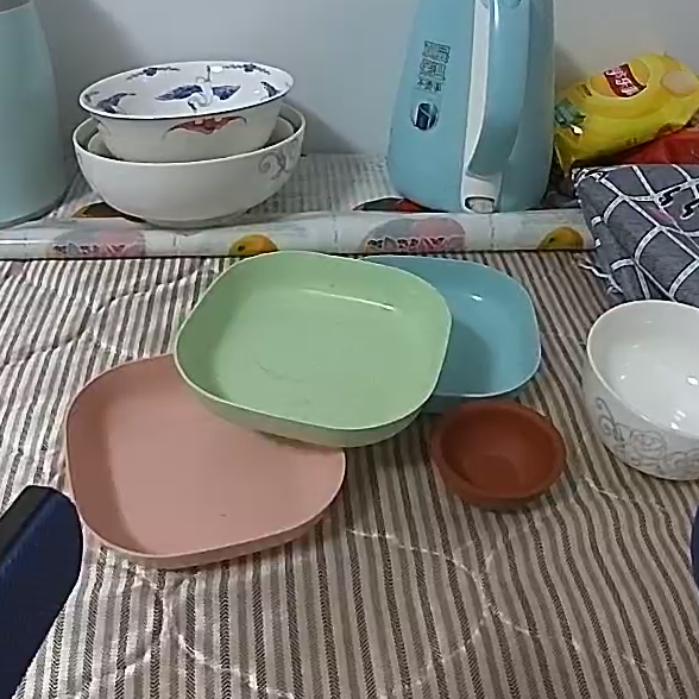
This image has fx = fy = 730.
Relative to where the kettle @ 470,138 is in the frame, is the green plate @ 304,347 up or down?
Down.
Taking the kettle as the reference, is the pink plate @ 172,486 closer or farther from the camera's point of view?
Closer.
in the photo, does the pink plate @ 172,486 have to go down or up to get to the kettle?
Up.
Which direction, right or left, would a robot push the pink plate @ 172,486 to get it to the white bowl @ 681,390?
Right.
right or left: where does the kettle have to go to get to the green plate @ 304,347?
Left.
